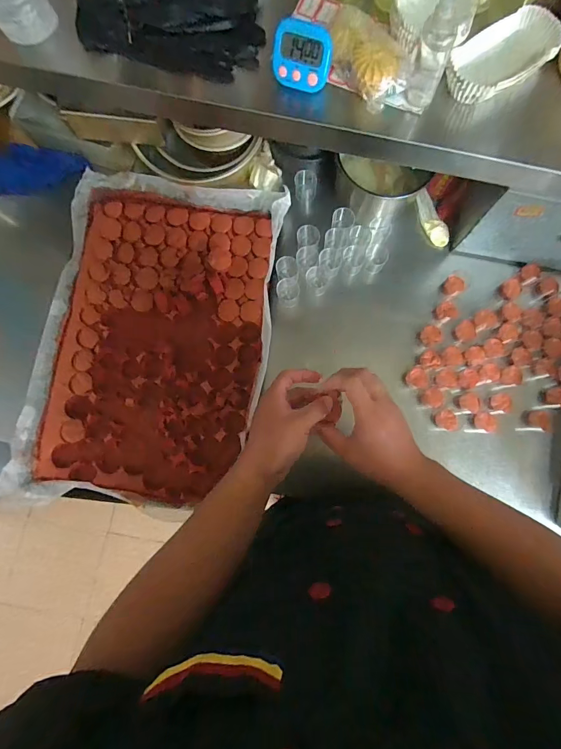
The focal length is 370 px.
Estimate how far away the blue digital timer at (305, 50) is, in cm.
43.6
